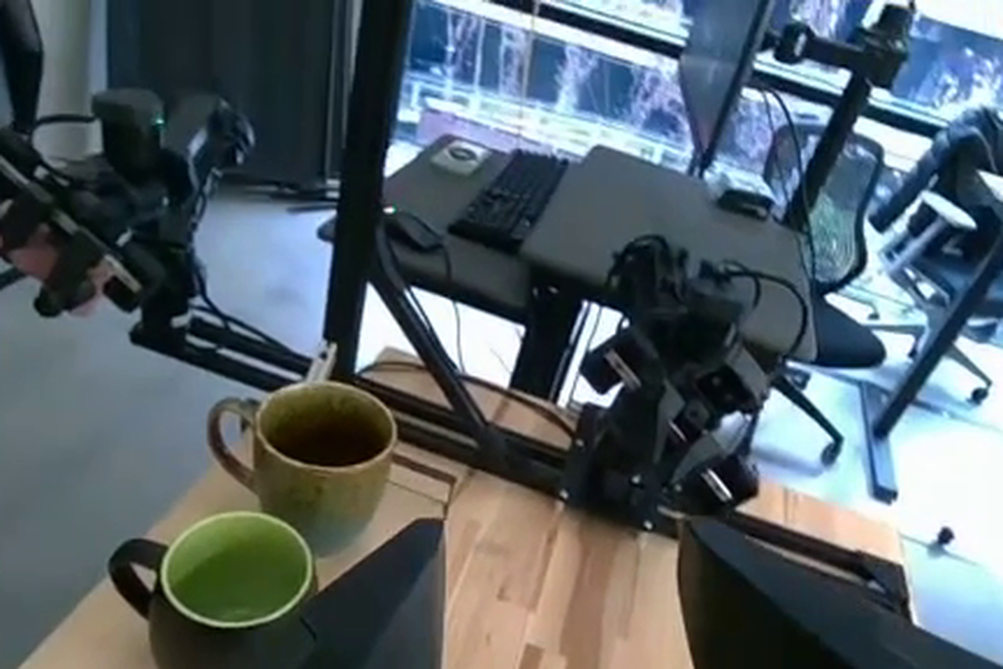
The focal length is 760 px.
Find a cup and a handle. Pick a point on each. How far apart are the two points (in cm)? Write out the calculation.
Cup: pixel (235, 570), depth ≈ 49.4 cm
Handle: pixel (142, 554), depth ≈ 45.6 cm
Gap across the image ≈ 4.7 cm
Depth gap = 49.4 - 45.6 = 3.8 cm
Distance = sqrt(gap across the image^2 + depth gap^2) = sqrt(4.7^2 + 3.8^2) = 6.0 cm
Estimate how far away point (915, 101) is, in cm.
348.7
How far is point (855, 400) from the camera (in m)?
3.286
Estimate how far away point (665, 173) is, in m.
1.631
